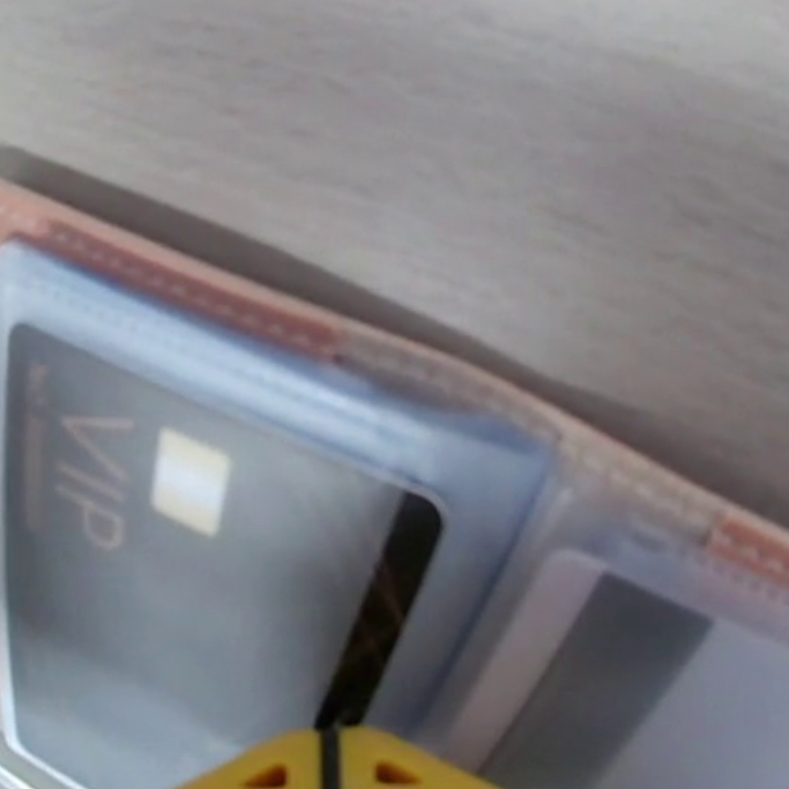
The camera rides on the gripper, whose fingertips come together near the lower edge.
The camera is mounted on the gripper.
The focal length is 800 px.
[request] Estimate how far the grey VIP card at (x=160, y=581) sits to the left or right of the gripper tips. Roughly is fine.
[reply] 0.03 m to the left, roughly.
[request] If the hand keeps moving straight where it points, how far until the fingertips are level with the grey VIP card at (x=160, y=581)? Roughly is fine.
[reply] The grey VIP card at (x=160, y=581): 0.02 m.
